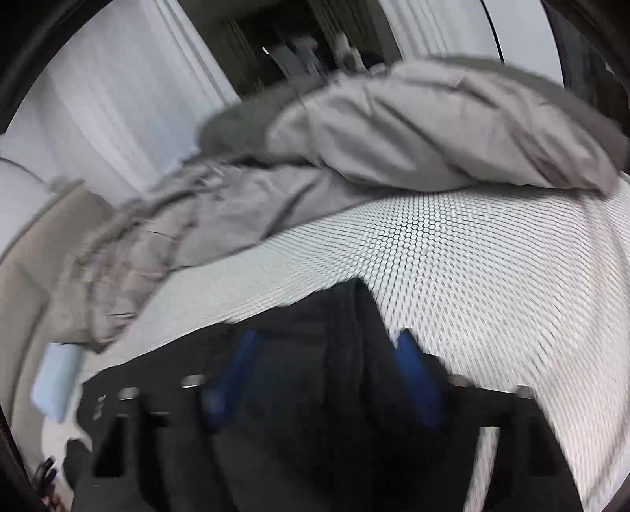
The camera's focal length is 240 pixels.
What's the distance from my viewpoint to the spot at pixel <515, 388>?
=> Roughly 14.4 cm
What's the distance to the rumpled grey duvet at <394, 134> from the camera position?
=> Roughly 28.5 cm
